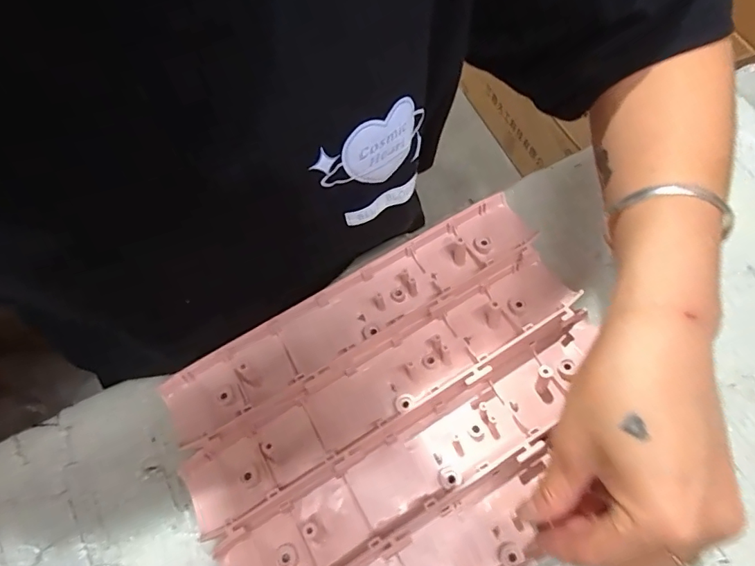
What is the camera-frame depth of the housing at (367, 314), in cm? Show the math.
Opposite edges: (172, 417), (518, 216)
Real span parallel to the image plane: about 27.8 cm
Span in pixels = sqrt((518 - 172)^2 + (417 - 216)^2) = 400 px
Focal length: about 470 px
Depth = focal length * real span / span in pixels = 470 * 27.8 / 400 = 32.7 cm
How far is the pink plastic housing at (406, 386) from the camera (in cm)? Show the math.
Opposite edges: (187, 492), (587, 313)
Real span parallel to the image plane: about 28.2 cm
Span in pixels = sqrt((587 - 187)^2 + (492 - 313)^2) = 438 px
Depth = focal length * real span / span in pixels = 470 * 28.2 / 438 = 30.3 cm
